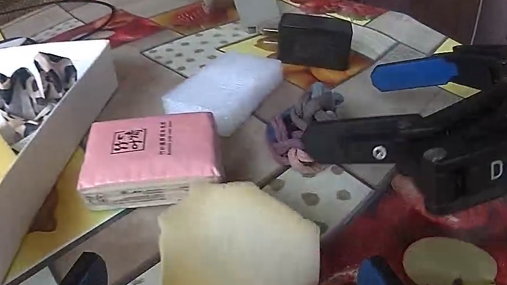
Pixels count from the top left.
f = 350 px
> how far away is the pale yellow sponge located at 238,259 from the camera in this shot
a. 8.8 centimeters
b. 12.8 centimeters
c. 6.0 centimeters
b. 12.8 centimeters
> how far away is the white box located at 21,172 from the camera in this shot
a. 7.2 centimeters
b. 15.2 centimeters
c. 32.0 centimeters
b. 15.2 centimeters
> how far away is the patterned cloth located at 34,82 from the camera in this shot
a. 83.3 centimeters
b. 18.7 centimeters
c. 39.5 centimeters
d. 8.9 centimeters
b. 18.7 centimeters
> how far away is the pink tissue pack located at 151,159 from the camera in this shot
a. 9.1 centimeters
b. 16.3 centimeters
b. 16.3 centimeters
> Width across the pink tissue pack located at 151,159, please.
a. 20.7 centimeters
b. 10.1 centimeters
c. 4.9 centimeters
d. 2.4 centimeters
c. 4.9 centimeters
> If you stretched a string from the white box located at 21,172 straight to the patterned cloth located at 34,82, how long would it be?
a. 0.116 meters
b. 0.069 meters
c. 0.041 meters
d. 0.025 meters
b. 0.069 meters
